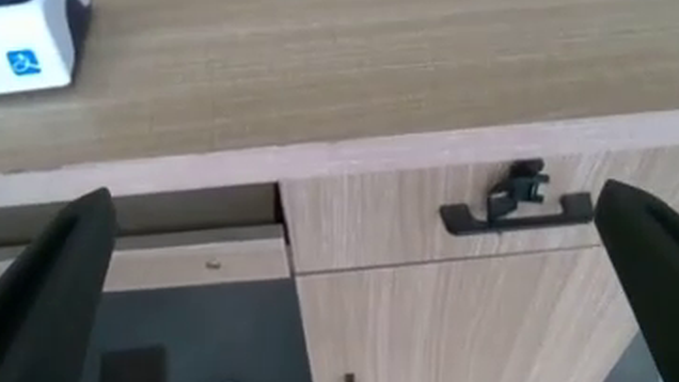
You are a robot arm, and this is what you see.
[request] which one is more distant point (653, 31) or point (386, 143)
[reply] point (653, 31)
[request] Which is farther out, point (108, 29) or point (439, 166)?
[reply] point (108, 29)
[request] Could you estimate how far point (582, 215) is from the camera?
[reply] 17.8 inches
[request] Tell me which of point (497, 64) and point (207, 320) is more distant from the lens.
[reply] point (207, 320)
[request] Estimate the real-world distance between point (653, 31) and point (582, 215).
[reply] 5.3 inches
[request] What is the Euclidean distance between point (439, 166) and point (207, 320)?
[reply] 30.4 inches
